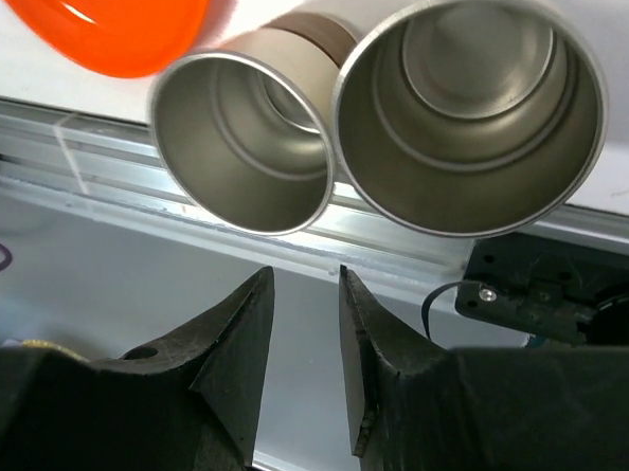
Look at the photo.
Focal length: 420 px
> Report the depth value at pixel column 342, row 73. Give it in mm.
120 millimeters
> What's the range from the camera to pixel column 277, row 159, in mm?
209 millimeters
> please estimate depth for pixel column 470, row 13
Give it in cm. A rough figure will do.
17 centimeters
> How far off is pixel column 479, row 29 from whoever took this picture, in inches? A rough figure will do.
7 inches
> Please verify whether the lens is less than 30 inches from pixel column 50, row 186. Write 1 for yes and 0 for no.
1
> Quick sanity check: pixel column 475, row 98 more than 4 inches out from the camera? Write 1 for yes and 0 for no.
1
